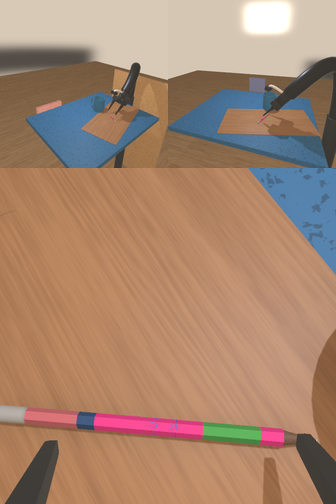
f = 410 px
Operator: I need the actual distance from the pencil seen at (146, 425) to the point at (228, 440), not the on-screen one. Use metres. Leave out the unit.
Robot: 0.034
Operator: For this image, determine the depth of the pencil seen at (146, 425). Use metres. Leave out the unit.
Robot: 0.171
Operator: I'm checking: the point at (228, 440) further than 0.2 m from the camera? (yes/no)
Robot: no
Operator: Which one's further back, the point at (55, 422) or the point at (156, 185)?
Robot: point at (156, 185)
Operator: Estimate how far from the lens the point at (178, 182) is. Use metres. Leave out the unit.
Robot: 0.209
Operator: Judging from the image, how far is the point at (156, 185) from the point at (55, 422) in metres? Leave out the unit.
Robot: 0.126
